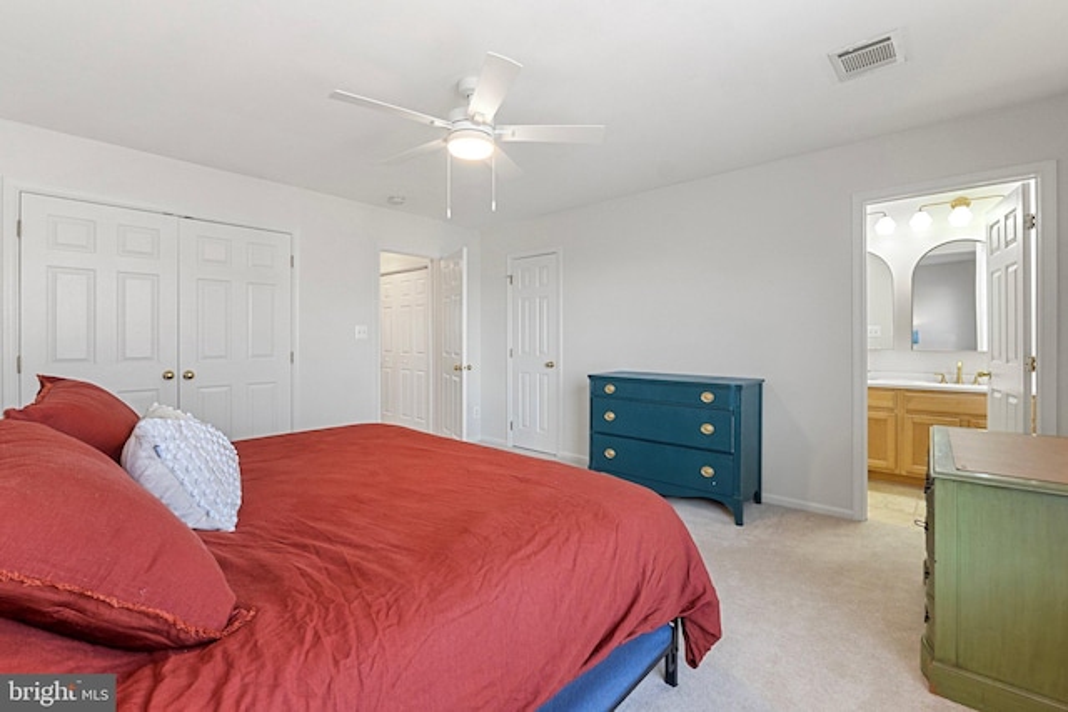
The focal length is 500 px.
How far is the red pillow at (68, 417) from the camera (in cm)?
139.8
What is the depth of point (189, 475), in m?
1.26
